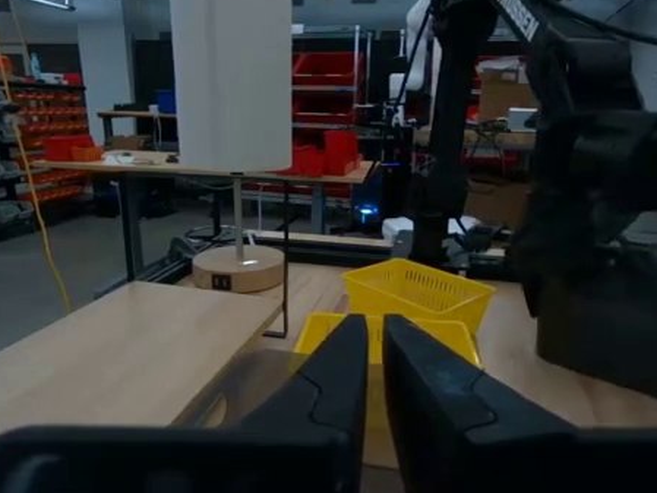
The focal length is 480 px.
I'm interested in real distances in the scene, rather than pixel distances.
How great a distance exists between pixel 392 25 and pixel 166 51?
1.93m

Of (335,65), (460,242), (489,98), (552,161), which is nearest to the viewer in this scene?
(552,161)

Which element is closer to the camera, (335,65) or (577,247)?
(577,247)

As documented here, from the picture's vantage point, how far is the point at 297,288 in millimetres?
704

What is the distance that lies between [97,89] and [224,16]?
4228 mm

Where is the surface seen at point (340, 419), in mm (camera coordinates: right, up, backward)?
(2, -22, -60)

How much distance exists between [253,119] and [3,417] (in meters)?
0.43

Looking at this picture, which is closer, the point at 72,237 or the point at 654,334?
the point at 654,334

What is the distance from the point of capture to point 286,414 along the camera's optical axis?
0.06 meters

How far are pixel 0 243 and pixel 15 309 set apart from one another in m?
1.37

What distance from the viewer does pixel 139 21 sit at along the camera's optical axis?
4.08 m

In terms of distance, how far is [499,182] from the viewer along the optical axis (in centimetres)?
250.6

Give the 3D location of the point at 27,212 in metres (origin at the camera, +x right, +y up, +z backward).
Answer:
(-2.317, 0.257, -3.674)

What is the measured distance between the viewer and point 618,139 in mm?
377

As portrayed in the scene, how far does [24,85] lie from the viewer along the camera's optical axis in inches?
134.94

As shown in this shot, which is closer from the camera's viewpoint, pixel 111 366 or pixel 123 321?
pixel 111 366

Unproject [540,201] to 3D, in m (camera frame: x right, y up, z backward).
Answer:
(0.209, 0.044, -0.461)

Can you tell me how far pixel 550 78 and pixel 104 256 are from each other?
3184 millimetres

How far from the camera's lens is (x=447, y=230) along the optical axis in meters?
0.76

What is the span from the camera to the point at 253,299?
54.4 centimetres

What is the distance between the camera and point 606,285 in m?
0.45

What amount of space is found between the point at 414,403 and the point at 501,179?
2681mm

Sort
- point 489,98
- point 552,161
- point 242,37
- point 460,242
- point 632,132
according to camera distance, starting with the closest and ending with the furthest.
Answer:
point 632,132, point 552,161, point 242,37, point 460,242, point 489,98
